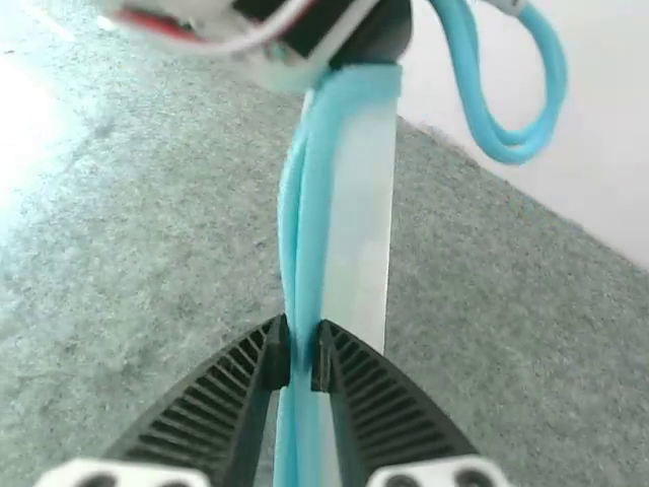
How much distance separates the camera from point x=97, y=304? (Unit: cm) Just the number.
28.7

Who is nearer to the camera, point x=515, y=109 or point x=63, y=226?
point x=63, y=226

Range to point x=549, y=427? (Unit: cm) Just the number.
29.7

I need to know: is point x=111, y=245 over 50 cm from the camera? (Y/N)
N

